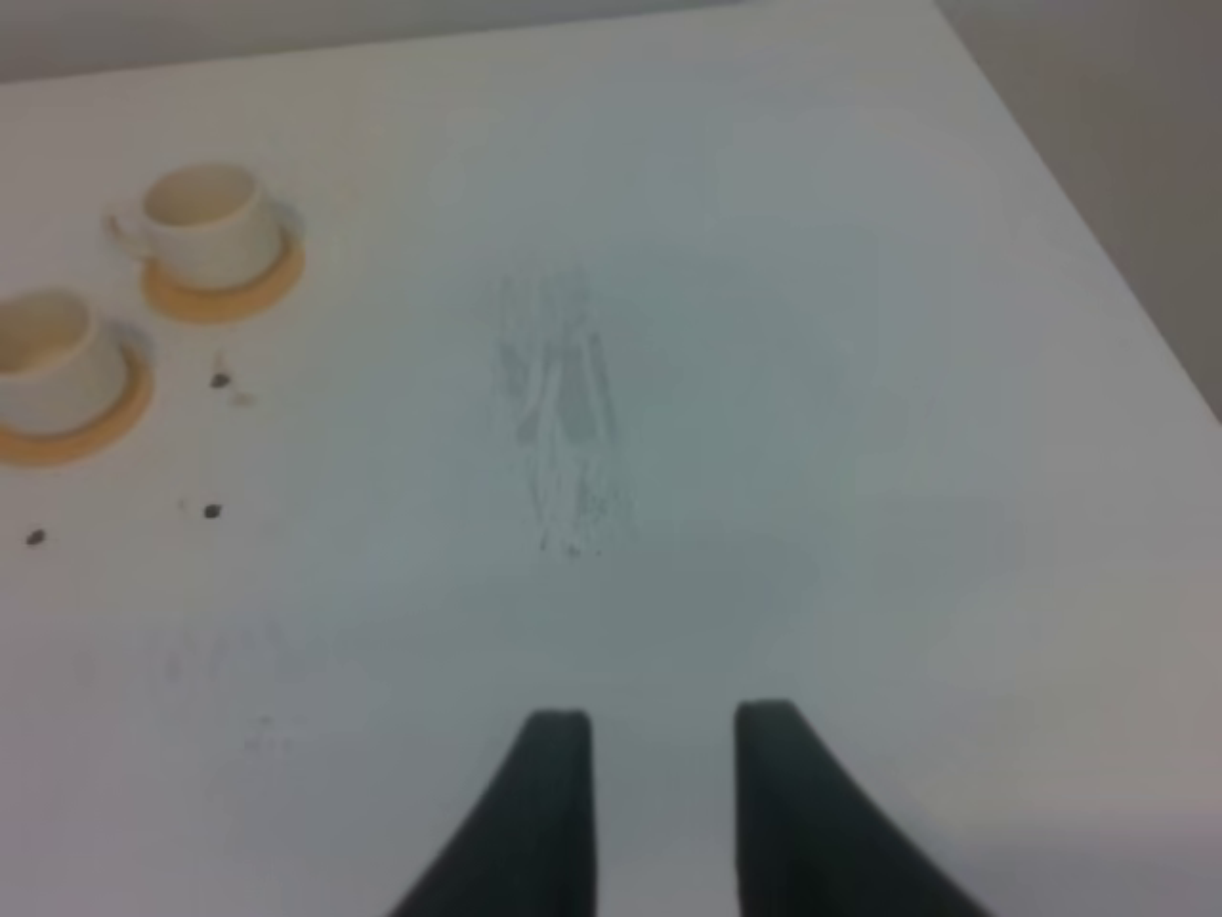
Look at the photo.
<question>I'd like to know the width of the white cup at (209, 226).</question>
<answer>5.6cm</answer>
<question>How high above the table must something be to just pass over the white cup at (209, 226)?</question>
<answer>4.5cm</answer>
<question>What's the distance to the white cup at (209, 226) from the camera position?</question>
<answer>49.4cm</answer>
